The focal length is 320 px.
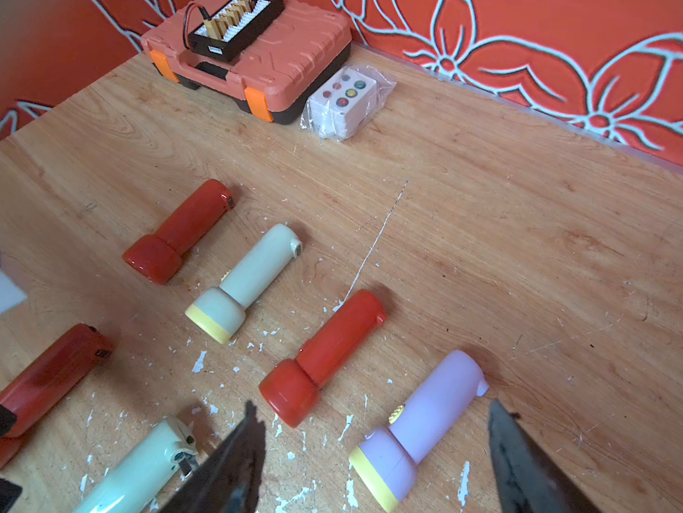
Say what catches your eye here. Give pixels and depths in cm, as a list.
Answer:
- lilac flashlight [422,406]: 25.0 cm

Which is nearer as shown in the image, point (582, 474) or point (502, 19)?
point (582, 474)

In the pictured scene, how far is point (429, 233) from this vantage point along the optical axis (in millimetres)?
359

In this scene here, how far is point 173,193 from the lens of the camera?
0.434 metres

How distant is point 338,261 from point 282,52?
0.300 metres

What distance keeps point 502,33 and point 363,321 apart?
1.374 ft

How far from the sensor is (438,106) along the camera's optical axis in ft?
1.488

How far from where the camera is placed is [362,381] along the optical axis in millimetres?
297

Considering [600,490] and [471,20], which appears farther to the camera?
[471,20]

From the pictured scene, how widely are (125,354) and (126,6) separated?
1.927 ft

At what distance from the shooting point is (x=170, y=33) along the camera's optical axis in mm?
506

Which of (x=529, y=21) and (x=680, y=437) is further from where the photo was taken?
(x=529, y=21)

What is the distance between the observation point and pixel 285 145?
0.452 meters

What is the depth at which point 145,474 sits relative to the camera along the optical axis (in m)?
0.263

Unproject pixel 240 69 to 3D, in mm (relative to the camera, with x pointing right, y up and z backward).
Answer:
(-135, 236, -442)

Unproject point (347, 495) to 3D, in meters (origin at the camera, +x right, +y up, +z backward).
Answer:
(0.006, -0.178, -0.260)

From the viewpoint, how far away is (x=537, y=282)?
31.4 centimetres

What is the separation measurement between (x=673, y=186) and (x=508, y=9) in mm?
293
